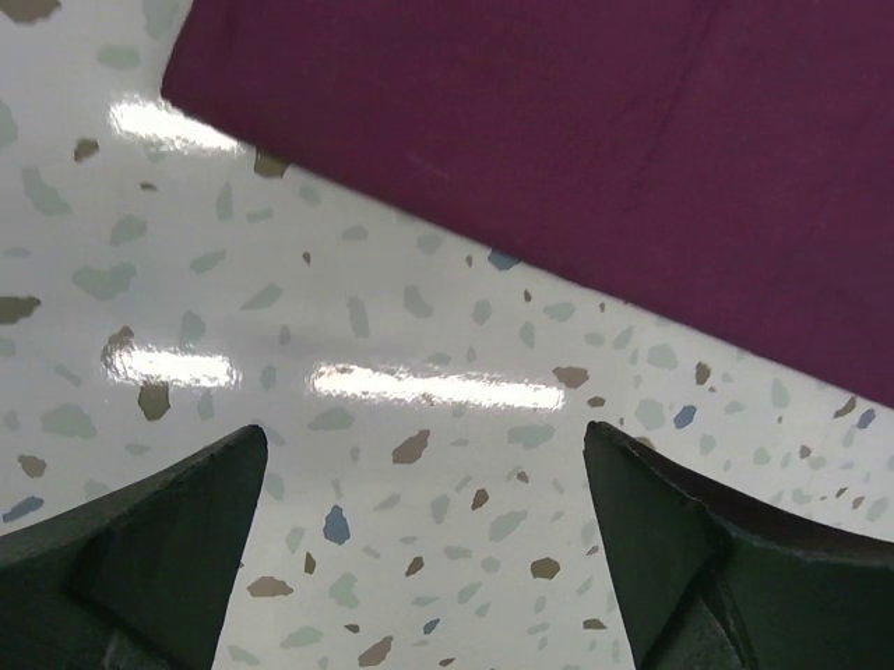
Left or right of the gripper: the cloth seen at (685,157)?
Looks like right.
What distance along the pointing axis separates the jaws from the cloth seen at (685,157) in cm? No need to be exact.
Approx. 16 centimeters.
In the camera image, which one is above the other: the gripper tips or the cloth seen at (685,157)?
The cloth seen at (685,157) appears above the gripper tips in the camera image.
